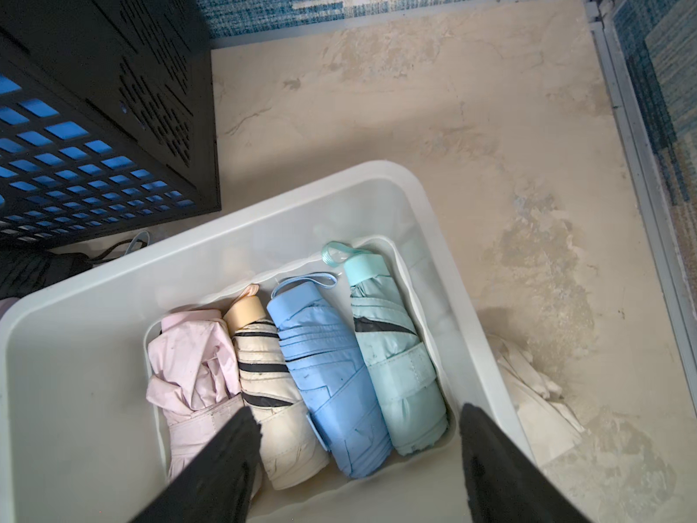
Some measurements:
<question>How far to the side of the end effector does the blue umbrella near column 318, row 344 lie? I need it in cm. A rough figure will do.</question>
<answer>From here, 4 cm left.</answer>
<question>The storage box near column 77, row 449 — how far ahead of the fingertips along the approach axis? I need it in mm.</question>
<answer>70 mm ahead.</answer>
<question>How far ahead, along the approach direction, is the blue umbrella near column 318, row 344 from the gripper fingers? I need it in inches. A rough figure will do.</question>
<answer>About 5 in, forward only.</answer>
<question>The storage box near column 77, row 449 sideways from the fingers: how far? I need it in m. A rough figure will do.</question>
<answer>About 0.21 m left.</answer>
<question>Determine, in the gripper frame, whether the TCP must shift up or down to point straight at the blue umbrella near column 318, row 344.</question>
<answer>It's down.</answer>
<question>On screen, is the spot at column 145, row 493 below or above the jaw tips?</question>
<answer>In the image, the spot at column 145, row 493 is below the jaw tips.</answer>
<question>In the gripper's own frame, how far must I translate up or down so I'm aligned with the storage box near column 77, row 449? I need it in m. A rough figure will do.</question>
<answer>The gripper should go 0.12 m down.</answer>
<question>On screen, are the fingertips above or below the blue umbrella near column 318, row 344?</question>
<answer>In the image, the fingertips are below the blue umbrella near column 318, row 344.</answer>
